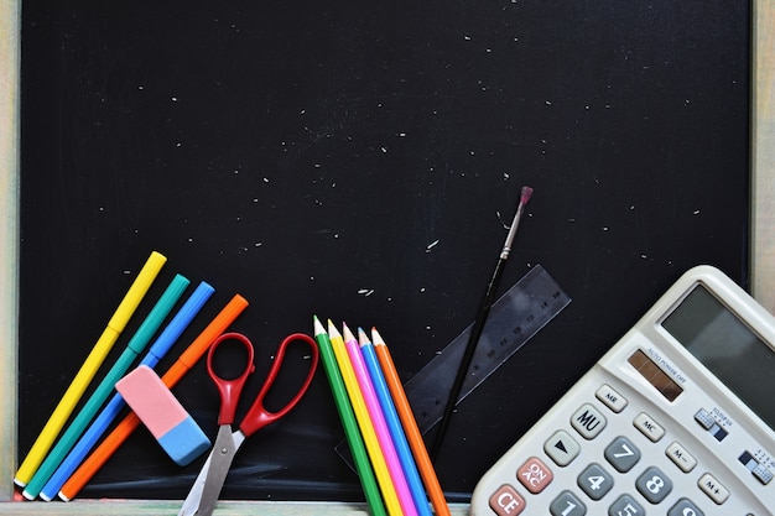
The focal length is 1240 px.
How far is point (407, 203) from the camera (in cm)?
69.4
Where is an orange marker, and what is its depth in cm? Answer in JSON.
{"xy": [168, 381], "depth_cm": 67.6}
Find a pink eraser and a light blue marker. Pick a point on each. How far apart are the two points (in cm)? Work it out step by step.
Pink eraser: pixel (162, 415), depth ≈ 66.6 cm
Light blue marker: pixel (118, 400), depth ≈ 67.4 cm
Gap in the image plane ≈ 2.7 cm
Depth gap = 67.4 − 66.6 = 0.8 cm
Straight-line distance = √(gap in the image plane² + depth gap²) = √(2.7² + 0.8²) = 2.8 cm
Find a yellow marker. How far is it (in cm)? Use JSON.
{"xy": [88, 368], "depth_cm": 67.7}
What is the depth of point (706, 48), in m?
0.704
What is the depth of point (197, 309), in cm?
68.2
